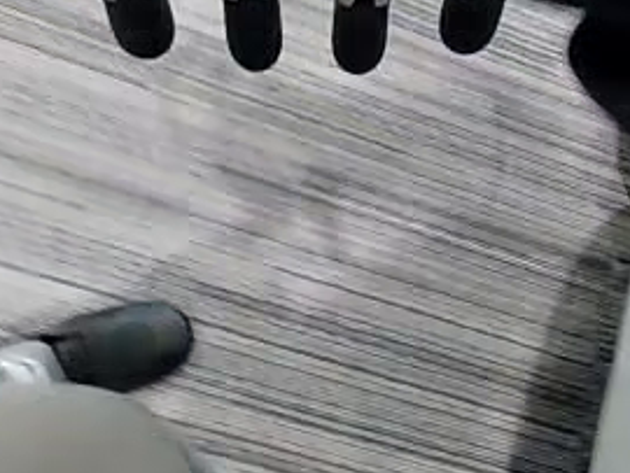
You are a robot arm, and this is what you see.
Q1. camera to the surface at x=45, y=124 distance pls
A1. 0.612 m

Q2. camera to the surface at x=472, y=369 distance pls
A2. 0.653 m

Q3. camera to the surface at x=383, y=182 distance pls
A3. 0.658 m

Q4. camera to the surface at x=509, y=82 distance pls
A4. 0.693 m

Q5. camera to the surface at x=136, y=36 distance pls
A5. 0.192 m

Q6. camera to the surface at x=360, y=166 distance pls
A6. 0.656 m

